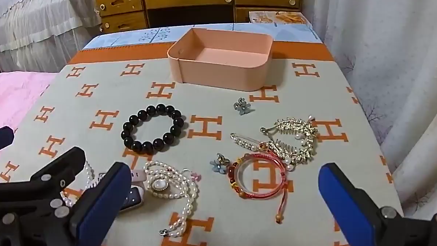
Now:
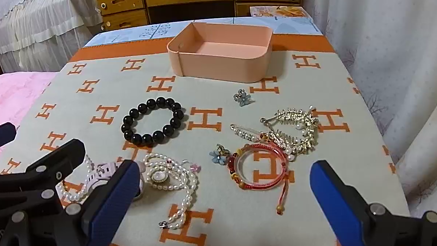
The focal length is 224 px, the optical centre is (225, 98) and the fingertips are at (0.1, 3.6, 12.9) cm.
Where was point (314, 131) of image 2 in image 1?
[313, 141]
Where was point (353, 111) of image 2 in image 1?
[352, 121]
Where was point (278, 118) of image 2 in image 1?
[277, 127]
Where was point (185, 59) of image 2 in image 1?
[185, 66]
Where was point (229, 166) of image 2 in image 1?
[229, 176]
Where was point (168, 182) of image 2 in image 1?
[168, 190]
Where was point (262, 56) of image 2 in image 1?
[263, 65]
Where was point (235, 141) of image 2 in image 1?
[235, 150]
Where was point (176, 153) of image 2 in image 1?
[176, 161]
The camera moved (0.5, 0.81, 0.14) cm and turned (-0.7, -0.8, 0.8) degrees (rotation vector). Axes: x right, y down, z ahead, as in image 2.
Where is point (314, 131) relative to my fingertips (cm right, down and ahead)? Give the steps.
In image 1: (313, 141)
Lens distortion: small
With the camera's turn undone = (313, 141) rotated by (0.7, 0.8, -0.8) degrees = (317, 137)
Shift in y = 137 - 131 = 6 px, too small to triangulate
Depth ~ 27.2 cm
Right of the camera ~ 11.6 cm
Down from the camera ~ 4.2 cm
From the fingertips = (right, down, depth) - fingertips = (11.6, 4.2, 27.2) - (0.1, 3.6, 12.9) = (11.5, 0.6, 14.3) cm
Is that point where the fingertips would close? no
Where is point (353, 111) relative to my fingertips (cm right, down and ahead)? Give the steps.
In image 1: (352, 121)
Lens distortion: too large to triangulate
Depth ~ 29.0 cm
Right of the camera ~ 19.0 cm
Down from the camera ~ 1.8 cm
From the fingertips = (right, down, depth) - fingertips = (19.0, 1.8, 29.0) - (0.1, 3.6, 12.9) = (18.9, -1.8, 16.1) cm
Is that point where the fingertips would close? no
